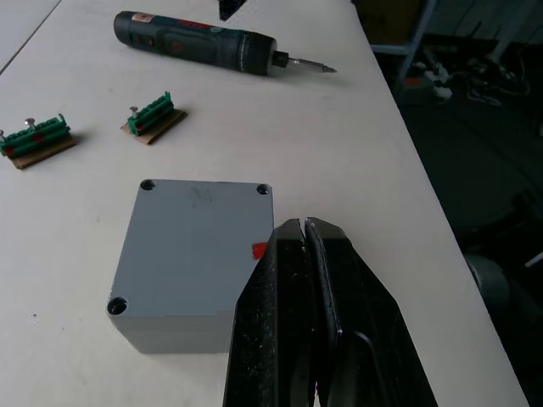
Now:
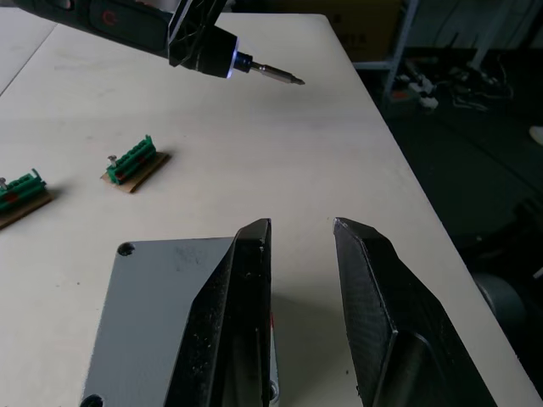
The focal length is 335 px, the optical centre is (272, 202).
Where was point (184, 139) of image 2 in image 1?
[200, 99]
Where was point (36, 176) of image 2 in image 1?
[62, 121]
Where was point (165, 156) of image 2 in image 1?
[181, 113]
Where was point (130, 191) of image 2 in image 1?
[147, 142]
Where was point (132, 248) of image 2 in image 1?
[153, 185]
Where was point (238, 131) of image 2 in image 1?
[252, 97]
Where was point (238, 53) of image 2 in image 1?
moved
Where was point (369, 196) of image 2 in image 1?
[371, 166]
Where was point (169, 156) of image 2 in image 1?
[185, 114]
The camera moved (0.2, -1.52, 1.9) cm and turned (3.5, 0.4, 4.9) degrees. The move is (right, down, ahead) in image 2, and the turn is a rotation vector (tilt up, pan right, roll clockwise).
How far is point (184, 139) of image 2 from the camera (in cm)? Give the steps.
In image 1: (200, 99)
Lens distortion: small
Corrected for the turn = (200, 99) rotated by (-3.5, -0.4, -4.9) degrees = (191, 127)
Shift in y = 127 - 139 = -12 px
Pixels from centre = 127 - 202 = -75 px
Depth = (focal length × move down - pixels from centre × move ahead) / shift = (335 × (-1.52) - (-75) × 1.9) / (-12) = (-509.2 - (-142.5)) / (-12) = -366.7 / (-12) = 30.6 cm
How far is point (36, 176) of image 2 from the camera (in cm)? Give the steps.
In image 1: (62, 121)
Lens distortion: small
Corrected for the turn = (62, 121) rotated by (-3.5, -0.4, -4.9) degrees = (56, 160)
Shift in x = 56 - 36 = 20 px
Pixels from centre = 56 - 272 = -216 px
Depth = (focal length × move right - pixels from centre × move ahead) / shift = (335 × 0.2 - (-216) × 1.9) / 20 = (67 - (-410.4)) / 20 = 477.4 / 20 = 23.9 cm
